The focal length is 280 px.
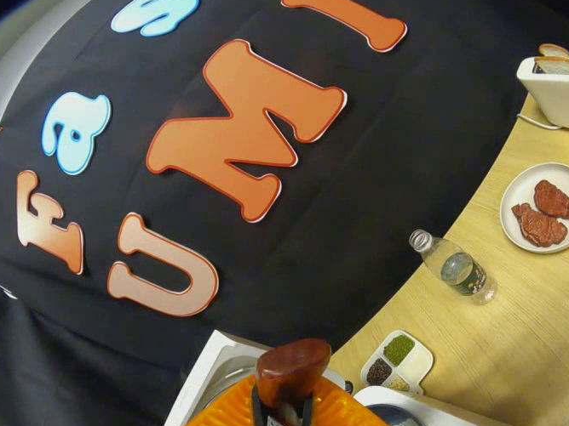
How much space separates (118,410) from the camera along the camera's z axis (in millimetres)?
463

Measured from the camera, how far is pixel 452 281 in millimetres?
352

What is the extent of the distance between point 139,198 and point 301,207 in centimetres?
37.3

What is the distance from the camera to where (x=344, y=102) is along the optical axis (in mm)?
520

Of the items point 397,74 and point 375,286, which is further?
point 375,286

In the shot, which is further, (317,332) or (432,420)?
(317,332)

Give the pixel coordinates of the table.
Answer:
[548, 322]

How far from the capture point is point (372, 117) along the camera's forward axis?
0.53 metres

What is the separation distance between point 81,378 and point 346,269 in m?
0.89

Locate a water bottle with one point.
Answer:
[455, 268]

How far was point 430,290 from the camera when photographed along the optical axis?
1.660 feet

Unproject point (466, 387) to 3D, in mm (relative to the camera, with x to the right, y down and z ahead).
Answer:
(298, 297, 269)

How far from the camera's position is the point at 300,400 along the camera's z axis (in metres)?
0.09

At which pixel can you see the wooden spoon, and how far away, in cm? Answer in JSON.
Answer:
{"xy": [291, 363], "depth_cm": 9.1}

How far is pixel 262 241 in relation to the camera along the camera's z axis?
616 millimetres

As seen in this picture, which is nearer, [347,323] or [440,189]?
[440,189]

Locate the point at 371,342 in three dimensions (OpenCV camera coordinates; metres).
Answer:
(0.214, 0.344, 0.556)

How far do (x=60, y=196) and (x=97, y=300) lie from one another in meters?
0.39

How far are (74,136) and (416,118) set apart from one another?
32.09 inches

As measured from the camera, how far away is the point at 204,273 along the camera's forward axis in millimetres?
635
